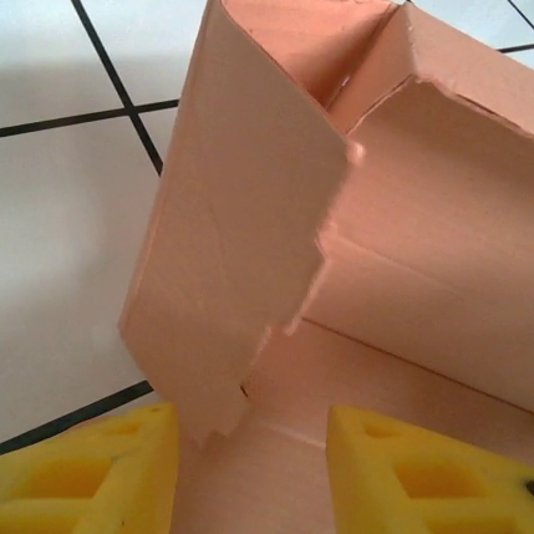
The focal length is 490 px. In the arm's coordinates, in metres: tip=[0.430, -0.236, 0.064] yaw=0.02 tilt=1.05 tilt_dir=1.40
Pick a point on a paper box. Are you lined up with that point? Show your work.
Paper box: pixel (299, 258)
Where the gripper would land if it went straight down: (190, 467)
Error right in the picture ≈ -0.004 m
Error up in the picture ≈ 0.018 m
Picture right, in the arm's axes = (cos(yaw), sin(yaw)) = (cos(0.02), sin(0.02)) = (1.000, 0.020)
Picture up, in the arm's axes = (-sin(yaw), cos(yaw)) = (-0.020, 1.000)
Move = error right * picture right + error up * picture up = -0.004 * (1.000, 0.020) + 0.018 * (-0.020, 1.000) = (-0.004, 0.018) m
New position = tip + move = (0.430, -0.236) + (-0.004, 0.018) = (0.426, -0.218) m
Distance to move = sqrt((-0.004)^2 + 0.018^2) = 0.018 m
Lined up (within 0.02 m)? 0.018 < 0.02, so yes
